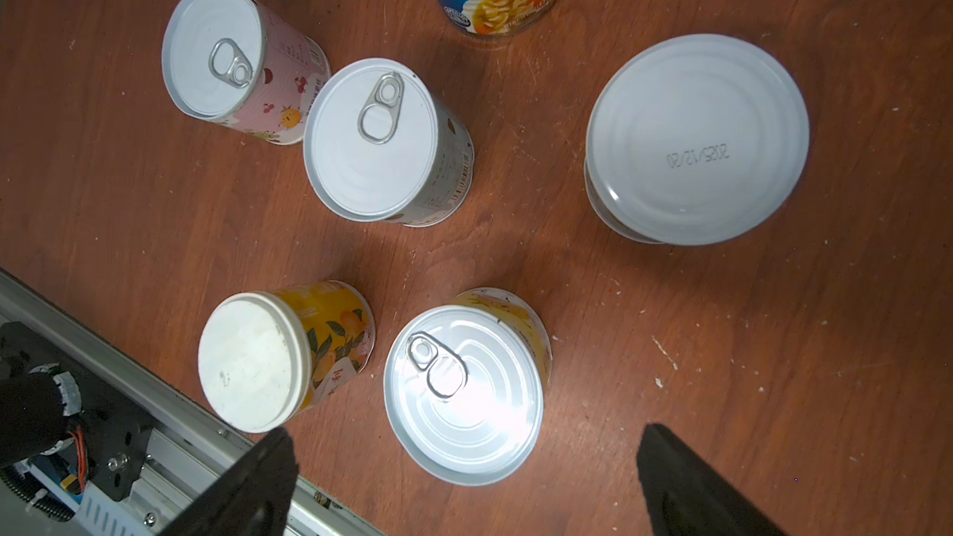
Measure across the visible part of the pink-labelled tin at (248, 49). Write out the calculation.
Physical size ~ 6.8 cm
Endpoints: (216, 123), (267, 8)
Size in pixels = sqrt((267 - 216)**2 + (123 - 8)**2) = 126 px
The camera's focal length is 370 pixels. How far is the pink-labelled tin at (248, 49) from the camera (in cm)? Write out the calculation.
Depth = focal length * physical size / size in pixels = 370 * 6.8 / 126 = 20.0 cm
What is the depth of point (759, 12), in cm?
18.9
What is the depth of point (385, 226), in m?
0.25
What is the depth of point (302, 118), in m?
0.25
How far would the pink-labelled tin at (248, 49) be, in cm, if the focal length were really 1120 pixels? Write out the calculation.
Depth = focal length * physical size / size in pixels = 1120 * 6.8 / 126 = 60.4 cm
